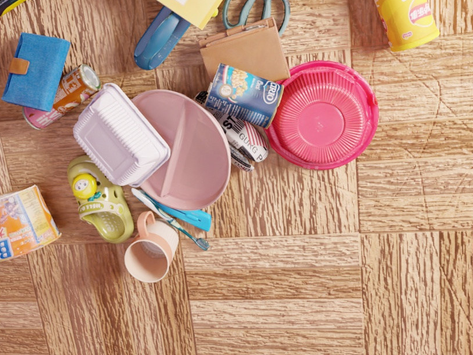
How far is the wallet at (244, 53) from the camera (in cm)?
87.8
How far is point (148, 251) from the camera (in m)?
0.95
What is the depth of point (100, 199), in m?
0.96
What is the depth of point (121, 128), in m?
0.91
